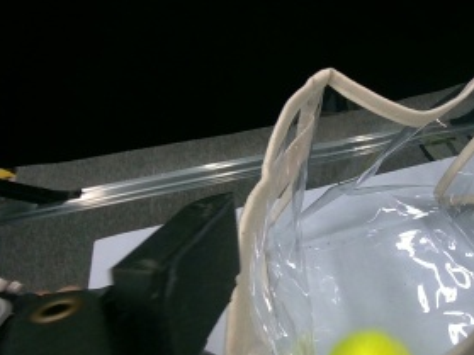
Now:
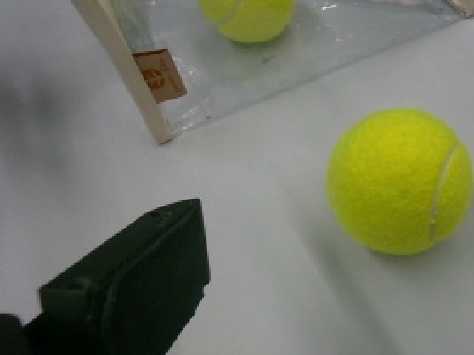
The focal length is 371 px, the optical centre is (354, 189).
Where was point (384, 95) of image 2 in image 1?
out of view
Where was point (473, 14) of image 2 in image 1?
out of view
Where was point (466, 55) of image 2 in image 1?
out of view
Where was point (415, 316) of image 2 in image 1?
out of view
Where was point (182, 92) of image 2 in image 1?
out of view
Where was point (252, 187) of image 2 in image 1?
out of view
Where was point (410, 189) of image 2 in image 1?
out of view
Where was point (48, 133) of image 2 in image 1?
out of view
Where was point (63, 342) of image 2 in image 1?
on the gripper
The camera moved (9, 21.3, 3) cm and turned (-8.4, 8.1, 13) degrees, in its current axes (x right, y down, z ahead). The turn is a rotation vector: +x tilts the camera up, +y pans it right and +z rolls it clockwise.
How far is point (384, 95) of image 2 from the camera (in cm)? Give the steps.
Match in image 1: out of view, so can't triangulate
Depth by eye ≈ 24.5 cm
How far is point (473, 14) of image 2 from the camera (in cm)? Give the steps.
Match in image 1: out of view, so can't triangulate
Depth by eye ≈ 28.4 cm
